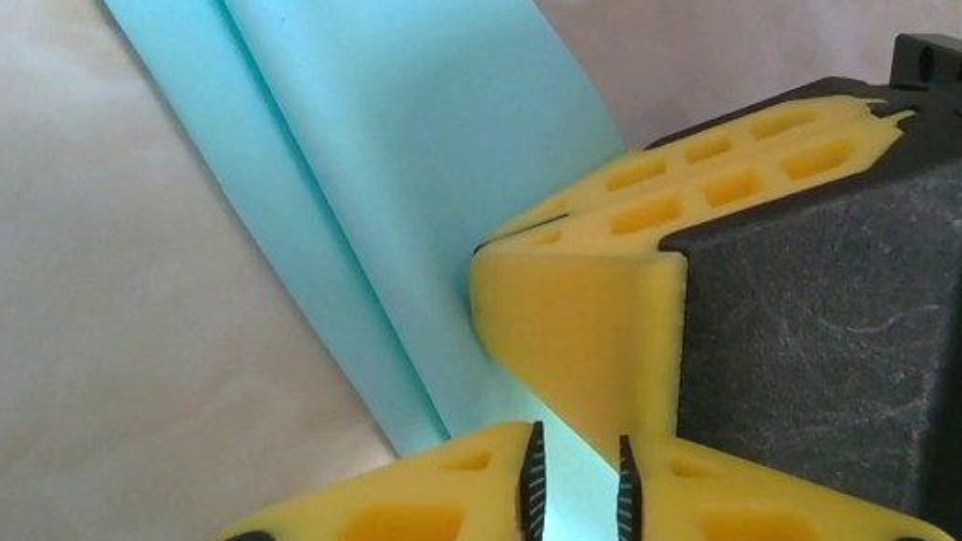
Operator: What is the forward (approach-axis) distance from the jaw tips to the teal paper sheet @ column 379, row 101? (Unit: inches)
Robot: 1.4
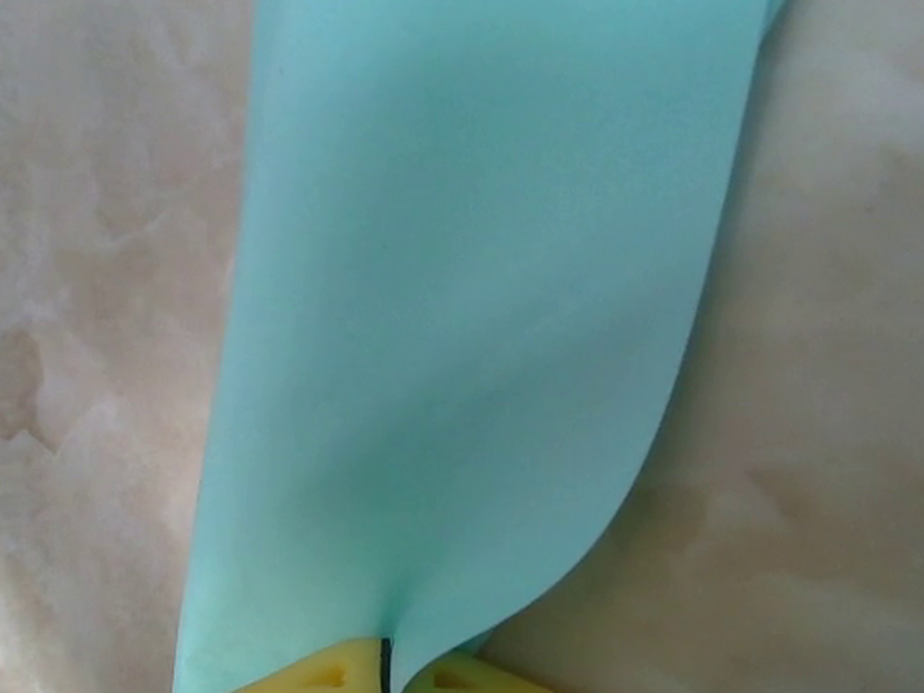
Operator: What is the forward (approach-axis) distance from the jaw tips to the teal paper sheet @ column 496, row 113? (Unit: inches)
Robot: 0.2
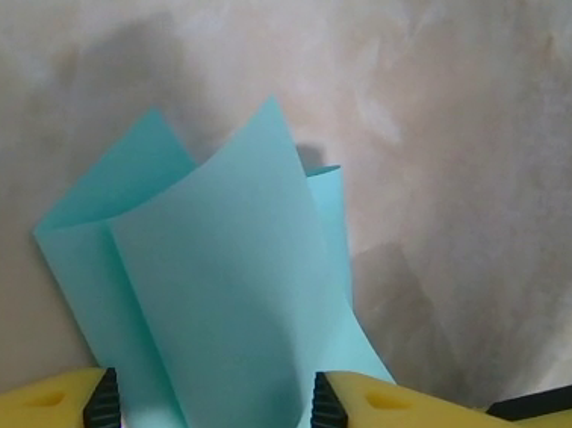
Operator: What is the forward (approach-axis) distance from the jaw tips to the teal paper sheet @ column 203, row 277? (Unit: inches)
Robot: 0.3
